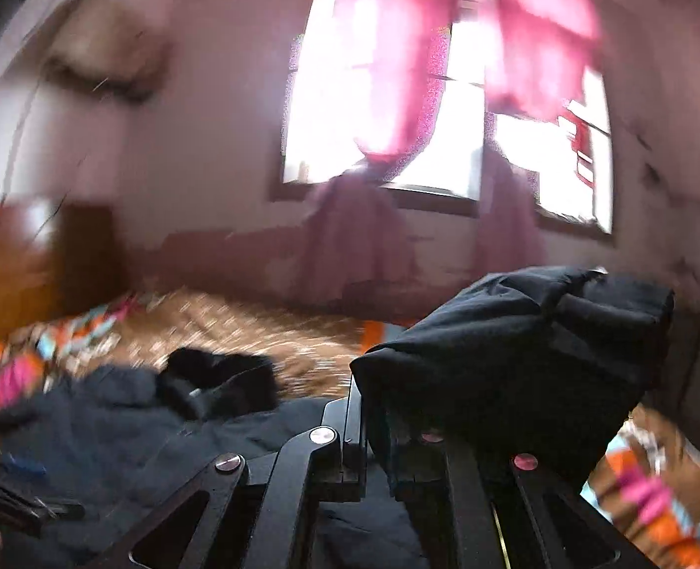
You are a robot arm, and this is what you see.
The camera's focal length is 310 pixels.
Question: Is the surface at <243, 285> or the surface at <348, 330> the nearer one?
Options: the surface at <243, 285> | the surface at <348, 330>
Answer: the surface at <348, 330>

Question: In the actual world, the surface at <452, 364> is how far from the surface at <251, 147>?
Options: 68.4 centimeters | 15.7 centimeters | 32.8 centimeters | 142.7 centimeters
Answer: 142.7 centimeters

Question: does the camera sit more than 90 centimeters from the surface at <251, 147>
Options: No | Yes
Answer: Yes

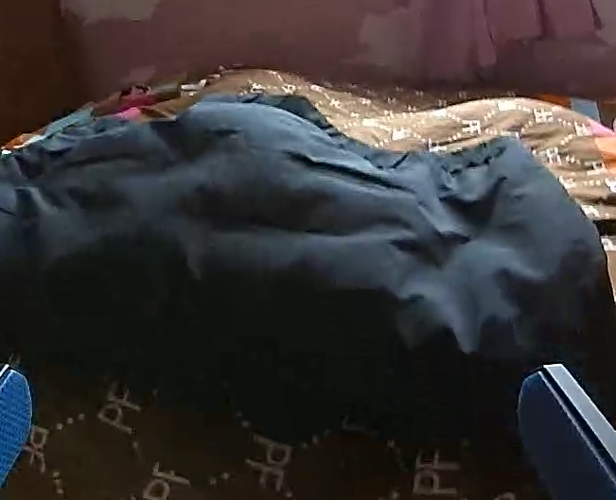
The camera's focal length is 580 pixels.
Question: Is the surface at <368, 491> or the surface at <453, 60> the nearer one?
Options: the surface at <368, 491> | the surface at <453, 60>
Answer: the surface at <368, 491>

Question: In the actual world, the surface at <416, 381> is how far from the surface at <368, 491>?
Options: 7.5 centimeters | 12.0 centimeters | 30.9 centimeters | 19.3 centimeters
Answer: 7.5 centimeters

Question: does the camera sit more than 60 centimeters from the surface at <130, 373>
Options: Yes | No
Answer: No

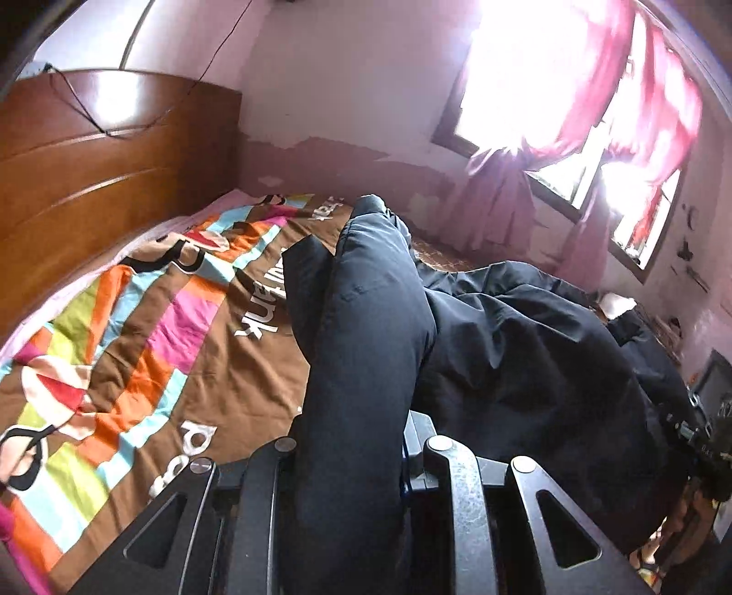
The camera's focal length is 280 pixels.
Question: Is the surface at <145, 402> or the surface at <192, 218> the nearer one?
Options: the surface at <192, 218> | the surface at <145, 402>
Answer: the surface at <145, 402>

Question: In the actual world, the surface at <145, 402> is how far from the surface at <265, 151>?
Options: 125.0 centimeters | 68.7 centimeters
Answer: 125.0 centimeters

Question: does the camera sit more than 16 centimeters from the surface at <451, 447>
Options: No | Yes
Answer: No

